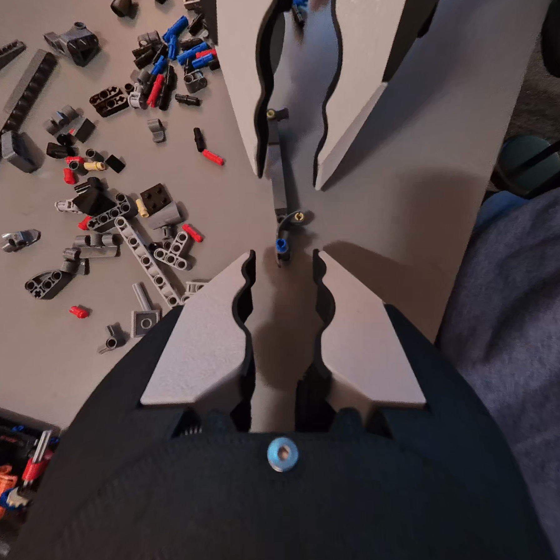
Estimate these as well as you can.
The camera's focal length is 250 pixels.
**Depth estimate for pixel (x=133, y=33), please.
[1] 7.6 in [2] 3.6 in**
1

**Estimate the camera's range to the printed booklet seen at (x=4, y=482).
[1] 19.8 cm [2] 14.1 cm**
2

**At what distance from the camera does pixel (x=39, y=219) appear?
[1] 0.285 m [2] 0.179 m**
2

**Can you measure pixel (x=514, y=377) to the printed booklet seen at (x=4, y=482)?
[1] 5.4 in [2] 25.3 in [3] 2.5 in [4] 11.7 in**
4

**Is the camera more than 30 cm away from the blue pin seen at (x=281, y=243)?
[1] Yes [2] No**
2

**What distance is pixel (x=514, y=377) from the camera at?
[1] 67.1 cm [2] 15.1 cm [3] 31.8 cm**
2

